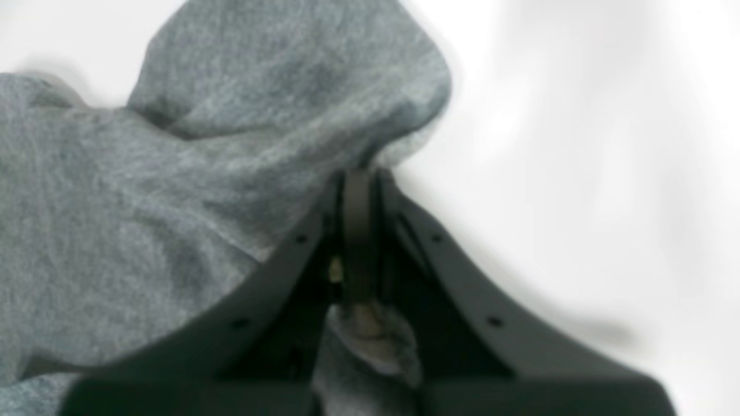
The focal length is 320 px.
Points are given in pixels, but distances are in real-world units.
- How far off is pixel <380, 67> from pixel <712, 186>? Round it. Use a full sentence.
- Taking depth into account, pixel <712, 186> and pixel <380, 67> are 4 in apart.
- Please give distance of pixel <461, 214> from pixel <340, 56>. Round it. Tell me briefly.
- The distance separating pixel <461, 214> and pixel <340, 56> is roughly 3 in.
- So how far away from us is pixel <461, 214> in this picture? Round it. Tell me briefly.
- The distance from the camera to pixel <461, 214> is 4 in.
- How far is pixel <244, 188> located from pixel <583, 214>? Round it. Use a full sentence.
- Taking depth into account, pixel <244, 188> and pixel <583, 214> are 5 in apart.
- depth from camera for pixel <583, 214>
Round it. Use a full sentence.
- From the viewpoint of this photo, pixel <583, 214> is 4 in away.
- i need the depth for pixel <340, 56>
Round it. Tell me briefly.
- From the lens, pixel <340, 56> is about 5 in away.
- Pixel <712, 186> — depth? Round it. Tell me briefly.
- The camera is separated from pixel <712, 186> by 4 in.
